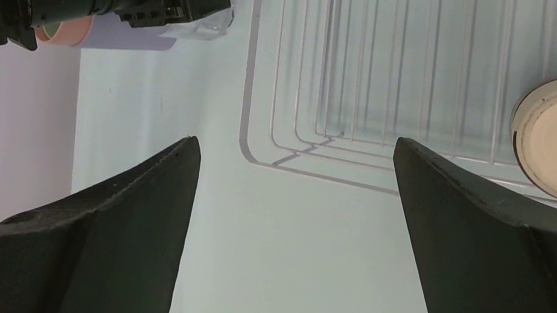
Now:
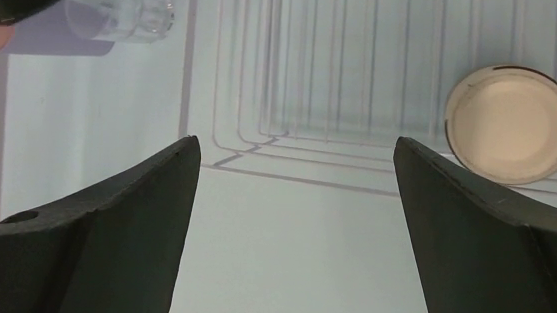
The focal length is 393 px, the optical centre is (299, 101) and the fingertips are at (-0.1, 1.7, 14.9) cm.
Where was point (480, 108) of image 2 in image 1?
[555, 124]
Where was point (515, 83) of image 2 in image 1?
out of view
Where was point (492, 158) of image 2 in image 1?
out of view
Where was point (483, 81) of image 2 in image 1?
out of view
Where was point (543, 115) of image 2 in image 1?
out of view
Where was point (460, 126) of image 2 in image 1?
[531, 140]
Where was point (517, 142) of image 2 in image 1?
out of view
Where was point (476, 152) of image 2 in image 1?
[548, 169]
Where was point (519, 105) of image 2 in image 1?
out of view
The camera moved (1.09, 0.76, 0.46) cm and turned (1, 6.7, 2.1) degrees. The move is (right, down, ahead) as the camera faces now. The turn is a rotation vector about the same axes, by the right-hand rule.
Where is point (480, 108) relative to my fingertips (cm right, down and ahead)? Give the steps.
Same point in image 1: (555, 124)
Lens distortion: small, but the point shifts too little to triangulate reliably
Depth by eye ≈ 21.9 cm
Right of the camera = (x - centre x) × depth / focal length = (480 - 299) × 21.9 / 393 = 10.1 cm
Down from the camera = (y - centre y) × depth / focal length = (108 - 101) × 21.9 / 393 = 0.4 cm
From the fingertips = (right, down, depth) - fingertips = (10.1, 0.4, 21.9) - (-0.1, 1.7, 14.9) = (10.2, -1.3, 7.0) cm
Between the fingers? no
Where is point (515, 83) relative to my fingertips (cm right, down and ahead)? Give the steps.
Same point in image 1: out of view, so can't triangulate
Depth by eye ≈ 21.2 cm
Right of the camera ≈ 11.8 cm
Down from the camera ≈ -1.0 cm
From the fingertips = (right, down, depth) - fingertips = (11.8, -1.0, 21.2) - (-0.1, 1.7, 14.9) = (11.9, -2.7, 6.3) cm
Between the fingers? no
